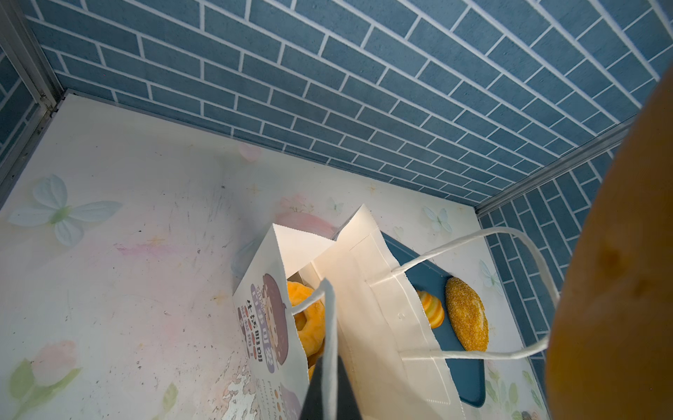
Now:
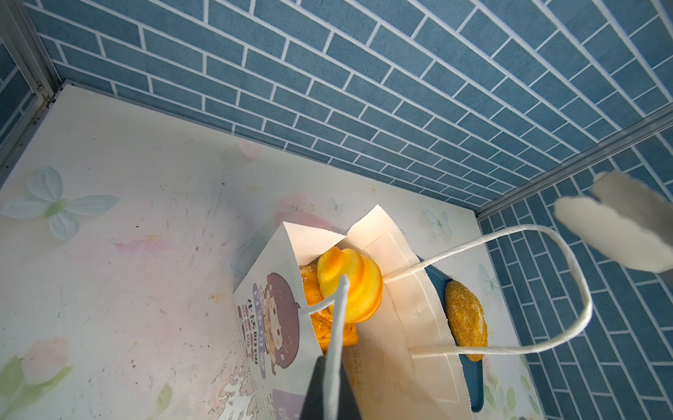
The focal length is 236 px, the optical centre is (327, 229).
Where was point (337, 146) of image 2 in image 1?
[335, 147]
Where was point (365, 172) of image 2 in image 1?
[364, 171]
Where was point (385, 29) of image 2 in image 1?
[379, 31]
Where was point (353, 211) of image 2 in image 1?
[352, 210]
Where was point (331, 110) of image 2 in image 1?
[328, 112]
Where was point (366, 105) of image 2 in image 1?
[362, 106]
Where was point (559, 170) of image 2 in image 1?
[558, 165]
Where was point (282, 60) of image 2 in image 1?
[278, 64]
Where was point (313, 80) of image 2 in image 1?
[310, 82]
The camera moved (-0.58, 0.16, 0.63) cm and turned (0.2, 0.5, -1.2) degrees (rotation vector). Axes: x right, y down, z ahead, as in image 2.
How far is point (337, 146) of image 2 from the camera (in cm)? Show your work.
Same point in image 1: (335, 147)
Lens distortion: small
With the camera's turn undone = (335, 147) rotated by (-0.2, -0.5, 1.2) degrees = (335, 148)
Parallax in x = 335 - 337 = -2 px, too small to triangulate
Depth by eye: about 59.6 cm
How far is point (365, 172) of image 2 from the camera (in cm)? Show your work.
Same point in image 1: (364, 171)
Lens distortion: small
With the camera's turn undone = (364, 171) rotated by (-0.2, -0.5, 1.2) degrees = (363, 173)
Parallax in x = 363 - 365 = -2 px, too small to triangulate
Depth by eye: about 68.9 cm
